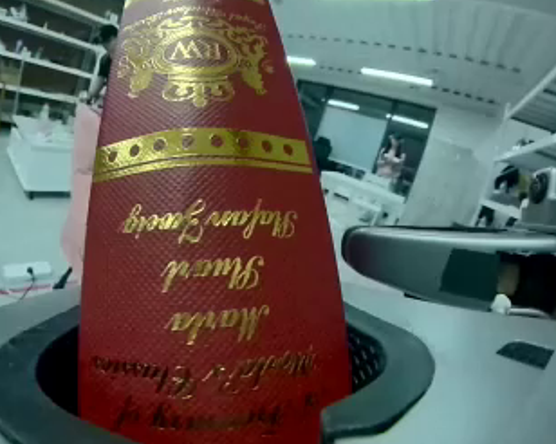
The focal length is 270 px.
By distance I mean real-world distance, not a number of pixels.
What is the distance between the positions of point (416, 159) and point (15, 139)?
648.8 cm

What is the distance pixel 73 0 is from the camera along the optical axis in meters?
2.252

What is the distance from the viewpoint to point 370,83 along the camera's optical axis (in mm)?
5279

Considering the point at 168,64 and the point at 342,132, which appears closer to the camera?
the point at 168,64

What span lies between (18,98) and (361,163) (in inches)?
244.63

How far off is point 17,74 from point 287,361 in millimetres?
4050

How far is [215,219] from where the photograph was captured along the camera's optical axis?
0.224ft

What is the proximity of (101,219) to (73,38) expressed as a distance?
417.7 cm

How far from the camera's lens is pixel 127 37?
0.071 metres

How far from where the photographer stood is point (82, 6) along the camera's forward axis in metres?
2.393

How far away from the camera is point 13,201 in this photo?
133.0cm

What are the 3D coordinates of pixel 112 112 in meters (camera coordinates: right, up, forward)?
(-0.051, 0.033, 0.070)

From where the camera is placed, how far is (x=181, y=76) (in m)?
0.069

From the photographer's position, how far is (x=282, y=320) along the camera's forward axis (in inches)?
2.88

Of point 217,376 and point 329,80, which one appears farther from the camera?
point 329,80

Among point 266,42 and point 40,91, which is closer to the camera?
point 266,42

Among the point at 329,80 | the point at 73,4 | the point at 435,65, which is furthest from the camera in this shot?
the point at 329,80

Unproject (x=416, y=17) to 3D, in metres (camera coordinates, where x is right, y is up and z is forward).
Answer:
(1.864, 2.323, 2.724)

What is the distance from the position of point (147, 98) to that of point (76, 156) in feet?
3.144

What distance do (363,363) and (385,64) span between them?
18.357 ft

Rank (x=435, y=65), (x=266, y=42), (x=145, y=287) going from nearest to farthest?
1. (x=145, y=287)
2. (x=266, y=42)
3. (x=435, y=65)

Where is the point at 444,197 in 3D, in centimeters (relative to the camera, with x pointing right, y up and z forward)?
(327.5, 33.1, 529.1)

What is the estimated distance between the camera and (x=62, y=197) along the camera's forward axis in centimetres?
168.9
